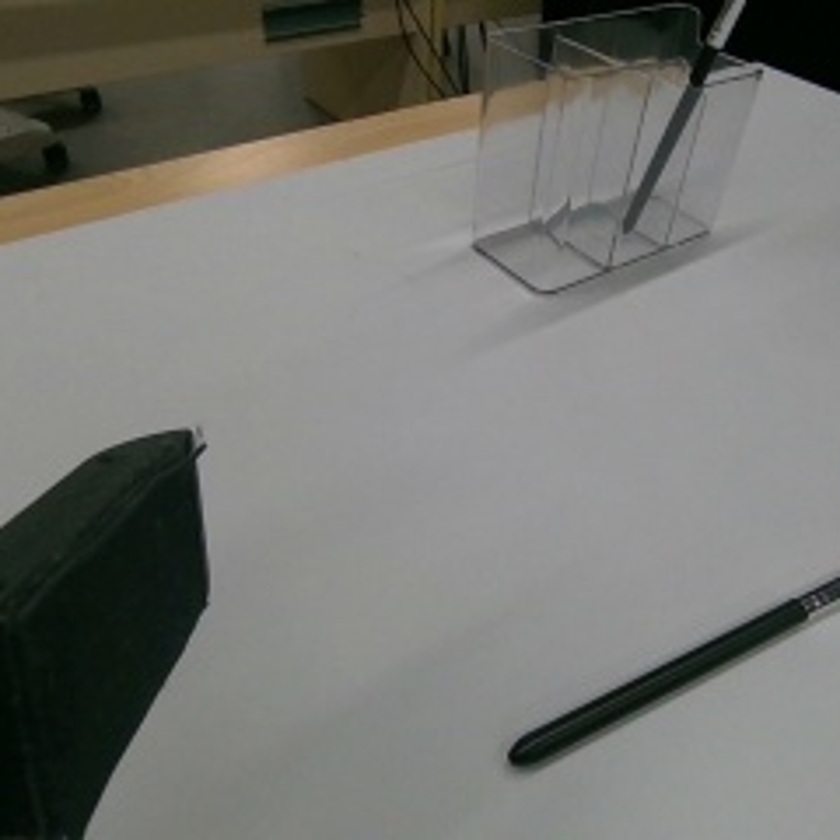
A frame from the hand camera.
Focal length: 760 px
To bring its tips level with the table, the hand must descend 0.12 m.
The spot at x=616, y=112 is 0.08 m above the table.
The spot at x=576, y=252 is 0.02 m above the table.
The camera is 0.20 m above the table.
